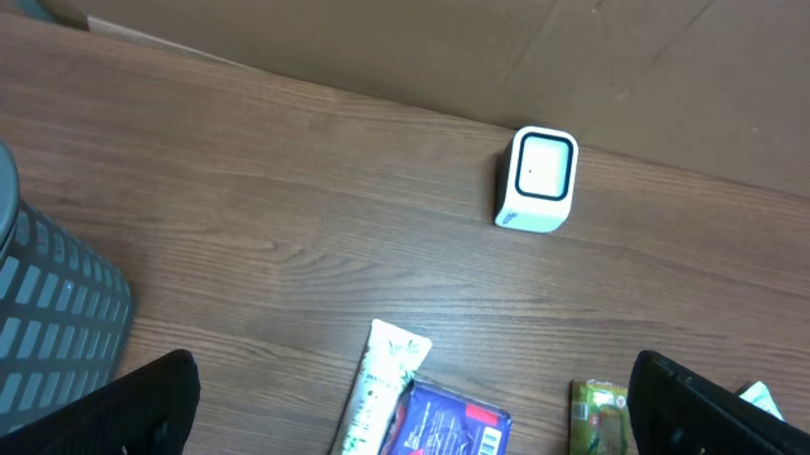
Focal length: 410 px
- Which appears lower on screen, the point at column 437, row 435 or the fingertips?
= the point at column 437, row 435
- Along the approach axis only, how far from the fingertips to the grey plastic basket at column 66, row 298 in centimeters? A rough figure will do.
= 20
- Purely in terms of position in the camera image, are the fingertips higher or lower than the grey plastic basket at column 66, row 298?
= lower
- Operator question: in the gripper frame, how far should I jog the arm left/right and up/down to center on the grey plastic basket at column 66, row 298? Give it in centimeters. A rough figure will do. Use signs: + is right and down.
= [-28, 12]
